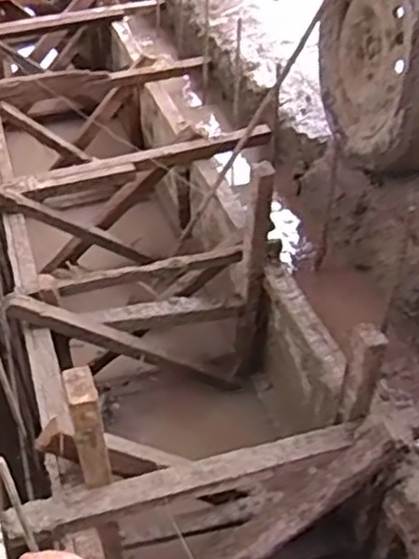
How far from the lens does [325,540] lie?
1.473m

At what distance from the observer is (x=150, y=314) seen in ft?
5.445

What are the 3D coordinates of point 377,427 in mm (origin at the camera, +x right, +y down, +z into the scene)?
(281, 252, 1255)

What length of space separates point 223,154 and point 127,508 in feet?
3.502

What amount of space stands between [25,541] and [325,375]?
0.675 meters

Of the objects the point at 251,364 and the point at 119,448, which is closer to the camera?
the point at 119,448

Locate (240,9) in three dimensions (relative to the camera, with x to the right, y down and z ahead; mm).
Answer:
(108, -988, 2507)

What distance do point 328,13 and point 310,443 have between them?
1.075 metres

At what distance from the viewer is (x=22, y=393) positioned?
1.585 m

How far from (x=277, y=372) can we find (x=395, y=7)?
0.914 meters

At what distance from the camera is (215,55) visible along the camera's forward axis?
2.315 metres

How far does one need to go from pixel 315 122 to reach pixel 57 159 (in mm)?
902

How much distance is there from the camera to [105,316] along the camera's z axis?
1607 mm

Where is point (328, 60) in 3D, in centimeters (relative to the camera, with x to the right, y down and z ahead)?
(30.4, -57.5, 183.5)

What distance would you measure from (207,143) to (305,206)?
1.060ft

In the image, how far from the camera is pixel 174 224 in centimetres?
251.2

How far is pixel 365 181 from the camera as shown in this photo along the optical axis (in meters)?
1.725

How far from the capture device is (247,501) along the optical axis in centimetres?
145.2

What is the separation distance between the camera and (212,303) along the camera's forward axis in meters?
1.714
